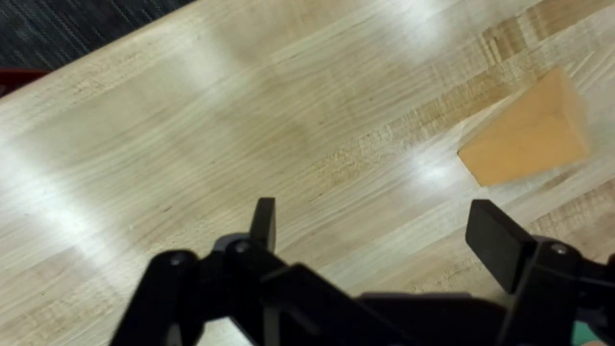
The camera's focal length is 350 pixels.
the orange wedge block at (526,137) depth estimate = 9.8 in
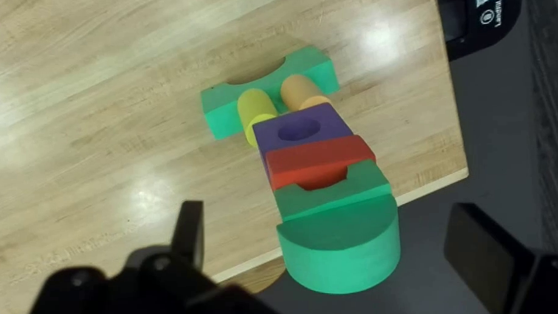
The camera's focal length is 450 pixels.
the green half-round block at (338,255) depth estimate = 10.7 in
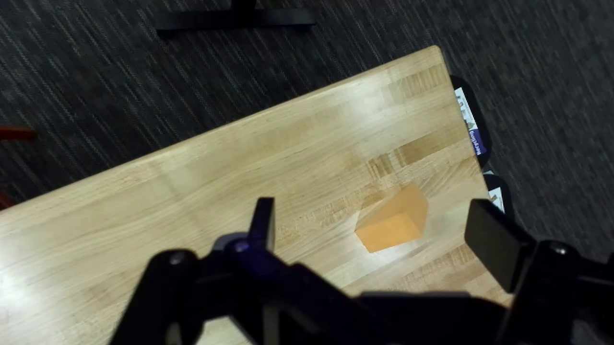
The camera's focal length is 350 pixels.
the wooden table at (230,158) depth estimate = 16.2 in
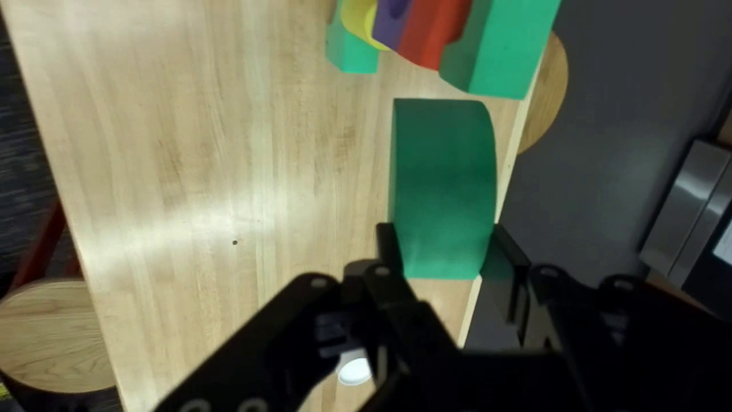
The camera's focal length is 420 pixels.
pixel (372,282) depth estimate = 4.7 in
